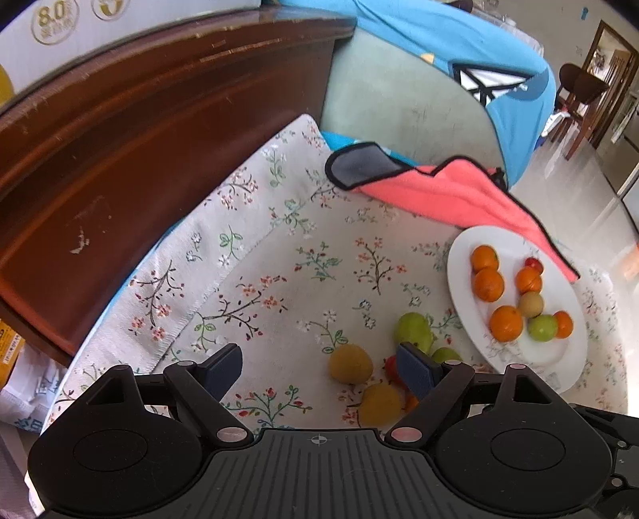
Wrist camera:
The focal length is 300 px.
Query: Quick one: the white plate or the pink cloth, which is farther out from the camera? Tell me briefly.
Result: The pink cloth is further.
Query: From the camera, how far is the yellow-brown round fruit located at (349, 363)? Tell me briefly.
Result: That's 19.0 cm.
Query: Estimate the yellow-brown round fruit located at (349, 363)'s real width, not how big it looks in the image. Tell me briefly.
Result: 3.0 cm wide.
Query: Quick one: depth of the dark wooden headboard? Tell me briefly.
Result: 13.3 cm from the camera.
